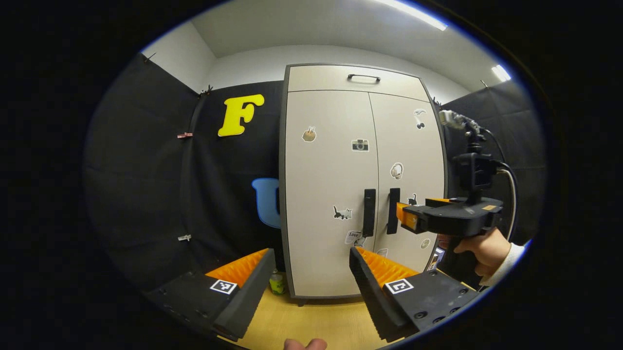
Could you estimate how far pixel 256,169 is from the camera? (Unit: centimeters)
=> 82.1 centimeters.
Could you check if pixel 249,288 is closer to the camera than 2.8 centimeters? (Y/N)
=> N.
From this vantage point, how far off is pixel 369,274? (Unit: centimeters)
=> 8.8 centimeters.
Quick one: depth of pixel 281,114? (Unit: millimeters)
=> 420 millimeters.
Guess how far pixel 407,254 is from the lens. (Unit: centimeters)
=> 40.4 centimeters.
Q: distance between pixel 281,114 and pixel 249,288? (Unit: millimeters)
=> 457 millimeters.
